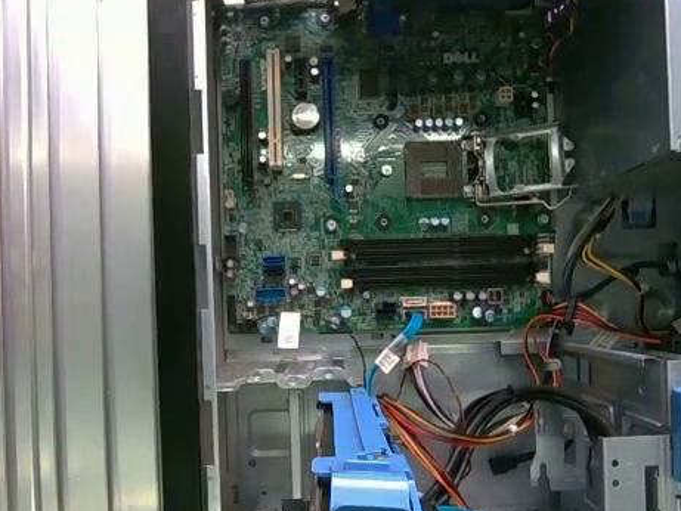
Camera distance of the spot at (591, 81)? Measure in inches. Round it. approx. 15 inches
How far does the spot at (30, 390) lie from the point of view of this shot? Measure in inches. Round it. approx. 18 inches
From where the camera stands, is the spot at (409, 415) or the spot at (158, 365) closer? the spot at (158, 365)
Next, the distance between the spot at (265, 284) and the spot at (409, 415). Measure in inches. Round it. approx. 6 inches
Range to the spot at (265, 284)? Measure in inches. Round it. approx. 17 inches
